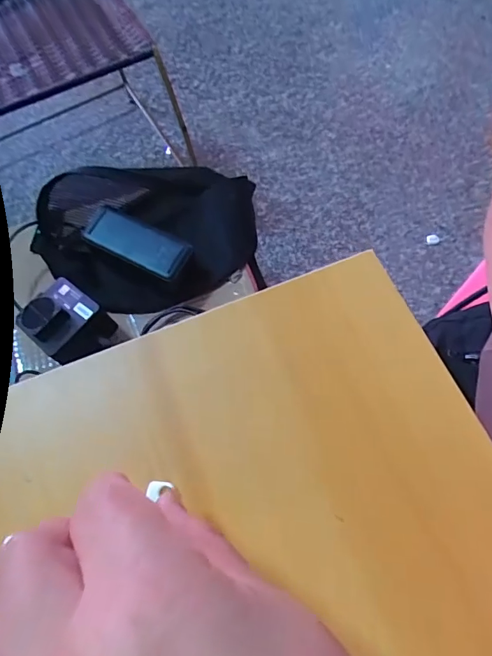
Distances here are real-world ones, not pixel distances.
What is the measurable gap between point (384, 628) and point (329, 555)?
1.18 inches

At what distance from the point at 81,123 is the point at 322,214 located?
2.063 feet

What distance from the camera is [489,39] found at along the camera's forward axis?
110.8cm

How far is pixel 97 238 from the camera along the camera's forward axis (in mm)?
542

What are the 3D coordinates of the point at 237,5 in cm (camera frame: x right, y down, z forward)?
(-2.3, -87.5, 125.1)

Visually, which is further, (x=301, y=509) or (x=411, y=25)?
(x=411, y=25)

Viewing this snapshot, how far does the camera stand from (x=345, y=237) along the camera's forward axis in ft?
2.862

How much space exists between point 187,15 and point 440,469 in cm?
134.4

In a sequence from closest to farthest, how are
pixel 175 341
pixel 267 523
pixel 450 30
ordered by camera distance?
pixel 267 523, pixel 175 341, pixel 450 30

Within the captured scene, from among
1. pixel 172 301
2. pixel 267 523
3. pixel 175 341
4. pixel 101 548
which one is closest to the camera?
pixel 101 548

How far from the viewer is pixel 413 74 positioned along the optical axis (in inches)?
41.63

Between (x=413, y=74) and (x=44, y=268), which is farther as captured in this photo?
(x=413, y=74)

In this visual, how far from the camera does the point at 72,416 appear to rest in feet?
0.685

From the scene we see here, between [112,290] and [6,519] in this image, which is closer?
[6,519]

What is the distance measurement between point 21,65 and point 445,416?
2.483 feet

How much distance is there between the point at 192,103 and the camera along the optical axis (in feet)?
3.492

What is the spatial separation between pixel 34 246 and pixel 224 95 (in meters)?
0.713

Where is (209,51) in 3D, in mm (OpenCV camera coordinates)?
(-92, -696, 1159)

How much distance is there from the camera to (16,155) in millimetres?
1009

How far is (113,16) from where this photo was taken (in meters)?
0.686

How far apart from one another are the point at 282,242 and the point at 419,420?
711 millimetres

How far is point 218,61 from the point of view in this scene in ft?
3.748

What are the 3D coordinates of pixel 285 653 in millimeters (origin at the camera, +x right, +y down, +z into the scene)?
(9, 71, 100)
